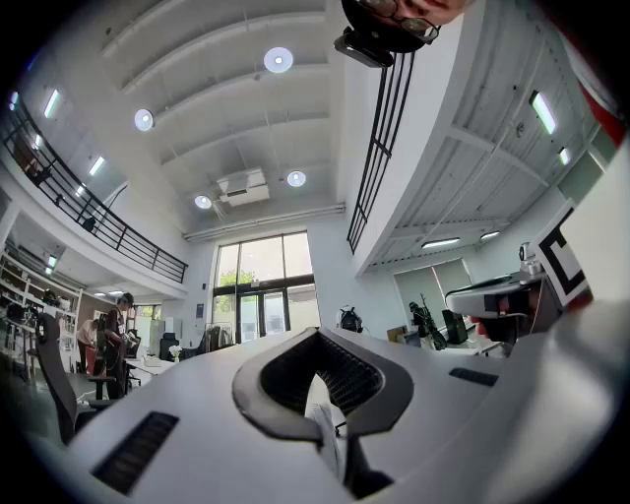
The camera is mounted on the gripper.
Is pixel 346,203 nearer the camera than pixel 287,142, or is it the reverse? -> The closer one is pixel 287,142.
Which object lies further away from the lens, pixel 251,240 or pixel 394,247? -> Pixel 251,240 is more distant.
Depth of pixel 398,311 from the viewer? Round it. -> It's about 3.9 metres away.
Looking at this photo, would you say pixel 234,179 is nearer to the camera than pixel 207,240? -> yes
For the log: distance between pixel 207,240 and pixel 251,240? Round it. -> About 1.9 metres apart.
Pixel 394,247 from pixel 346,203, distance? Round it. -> That's roughly 2.4 metres.
